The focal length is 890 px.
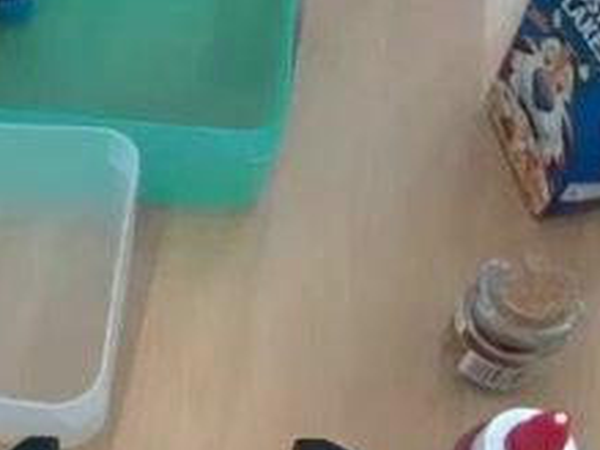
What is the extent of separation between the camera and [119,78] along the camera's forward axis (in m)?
0.474

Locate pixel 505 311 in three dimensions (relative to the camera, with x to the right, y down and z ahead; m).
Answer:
(0.074, 0.033, 0.356)

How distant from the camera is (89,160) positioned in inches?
15.09

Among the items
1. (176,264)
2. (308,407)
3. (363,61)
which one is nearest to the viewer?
(308,407)

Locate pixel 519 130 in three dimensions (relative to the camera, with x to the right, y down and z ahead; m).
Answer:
(0.096, -0.042, 0.450)

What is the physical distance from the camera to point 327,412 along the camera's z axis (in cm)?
38.2

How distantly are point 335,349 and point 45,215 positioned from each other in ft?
0.492

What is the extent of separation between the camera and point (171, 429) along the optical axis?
36.9cm

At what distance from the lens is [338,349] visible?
0.399 metres

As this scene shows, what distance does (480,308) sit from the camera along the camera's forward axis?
0.363 metres

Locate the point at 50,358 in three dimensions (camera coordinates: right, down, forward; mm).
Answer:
(-110, 58, 380)

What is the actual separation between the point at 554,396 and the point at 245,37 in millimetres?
241

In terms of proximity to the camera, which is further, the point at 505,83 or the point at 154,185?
the point at 505,83

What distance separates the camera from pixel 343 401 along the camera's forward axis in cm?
38.5

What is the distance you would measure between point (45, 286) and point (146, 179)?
6.9 cm

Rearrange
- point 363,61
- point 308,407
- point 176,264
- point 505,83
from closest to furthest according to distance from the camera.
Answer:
1. point 308,407
2. point 176,264
3. point 505,83
4. point 363,61

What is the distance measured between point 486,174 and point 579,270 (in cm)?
6.2

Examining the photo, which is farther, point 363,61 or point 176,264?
point 363,61

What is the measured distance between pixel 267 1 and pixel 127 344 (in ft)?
0.725

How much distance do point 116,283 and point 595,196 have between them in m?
0.222

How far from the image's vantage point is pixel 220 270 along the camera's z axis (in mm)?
415

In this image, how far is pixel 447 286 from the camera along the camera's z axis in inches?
16.61

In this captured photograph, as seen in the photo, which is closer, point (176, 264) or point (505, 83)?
point (176, 264)
